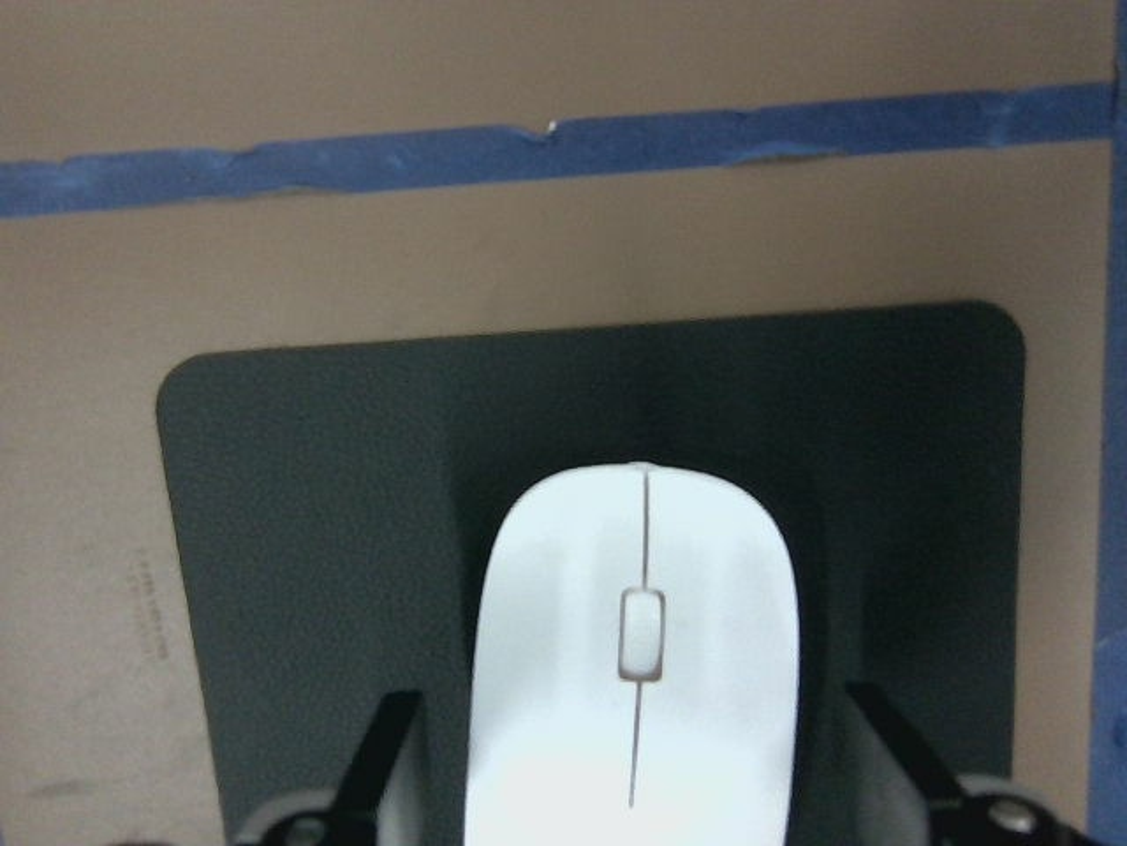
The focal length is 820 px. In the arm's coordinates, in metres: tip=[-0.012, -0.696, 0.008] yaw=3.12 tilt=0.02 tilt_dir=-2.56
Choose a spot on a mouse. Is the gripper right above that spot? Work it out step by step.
Mouse: at (636, 691)
Where the gripper would land: (627, 718)
Gap right in the picture ≈ 0.001 m
Gap up in the picture ≈ 0.011 m
Picture right, in the arm's axes = (cos(yaw), sin(yaw)) = (cos(3.12), sin(3.12)) = (-1.000, 0.022)
Picture up, in the arm's axes = (-sin(yaw), cos(yaw)) = (-0.022, -1.000)
Move = gap right * picture right + gap up * picture up = 0.001 * (-1.000, 0.022) + 0.011 * (-0.022, -1.000) = (-0.001, -0.011) m
New position = tip + move = (-0.012, -0.696) + (-0.001, -0.011) = (-0.013, -0.707) m
Length of the move = sqrt((-0.001)^2 + (-0.011)^2) = 0.011 m
Lined up (within 0.02 m)? 0.011 < 0.02, so yes
